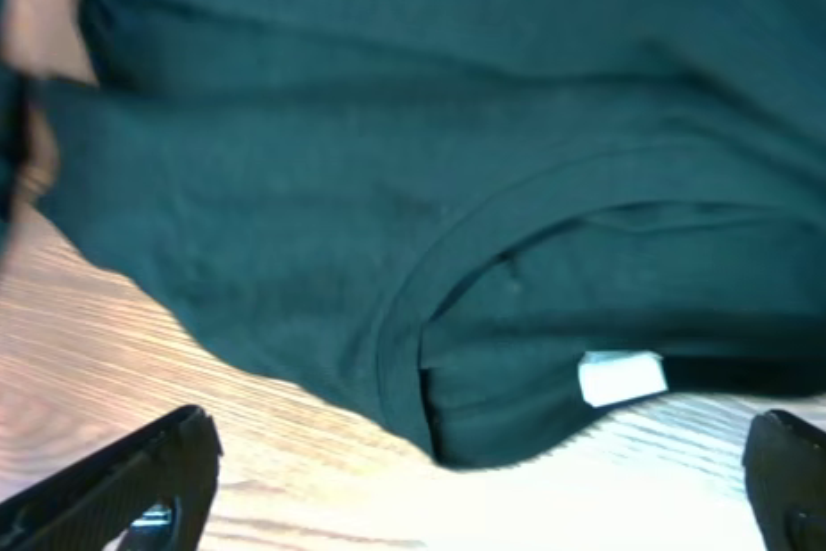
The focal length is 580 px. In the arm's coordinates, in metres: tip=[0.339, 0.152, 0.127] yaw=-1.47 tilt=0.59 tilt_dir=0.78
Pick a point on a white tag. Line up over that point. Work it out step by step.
White tag: pixel (621, 373)
Spot straight below the gripper: (620, 328)
Offset right in the picture ≈ 0.000 m
Offset up in the picture ≈ -0.017 m
Picture right, in the arm's axes = (cos(yaw), sin(yaw)) = (cos(-1.47), sin(-1.47)) = (0.101, -0.995)
Picture up, in the arm's axes = (-sin(yaw), cos(yaw)) = (0.995, 0.101)
Move = offset right · picture right + offset up · picture up = 0.000 · (0.101, -0.995) + (-0.017) · (0.995, 0.101) = (-0.017, -0.002) m
Target = tip + move = (0.339, 0.152) + (-0.017, -0.002) = (0.322, 0.150) m
Distance to move = √((-0.017)² + (-0.002)²) = 0.017 m
Lined up before the move (within 0.02 m)? 0.017 < 0.02, so yes
